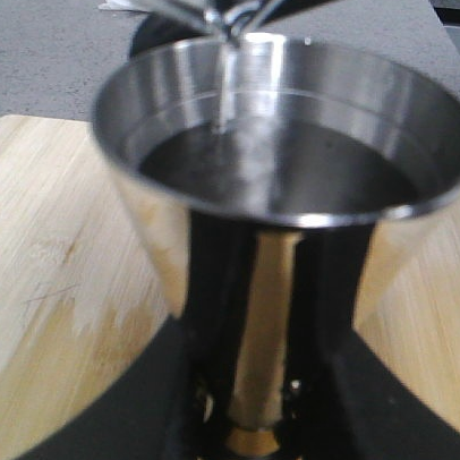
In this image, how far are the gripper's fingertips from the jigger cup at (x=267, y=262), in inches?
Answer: 2.6 inches.
